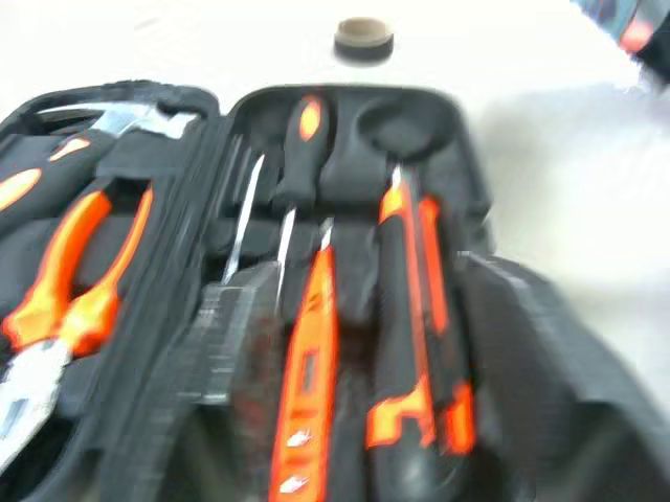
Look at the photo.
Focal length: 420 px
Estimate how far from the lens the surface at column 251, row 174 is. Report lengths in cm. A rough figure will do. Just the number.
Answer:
22
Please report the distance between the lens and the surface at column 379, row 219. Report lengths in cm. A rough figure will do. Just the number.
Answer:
20
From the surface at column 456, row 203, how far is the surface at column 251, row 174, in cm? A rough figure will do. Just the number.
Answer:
11
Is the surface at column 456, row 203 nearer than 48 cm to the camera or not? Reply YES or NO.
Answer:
YES
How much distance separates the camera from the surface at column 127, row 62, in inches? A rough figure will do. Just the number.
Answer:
13
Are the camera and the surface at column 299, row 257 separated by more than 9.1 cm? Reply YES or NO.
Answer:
YES
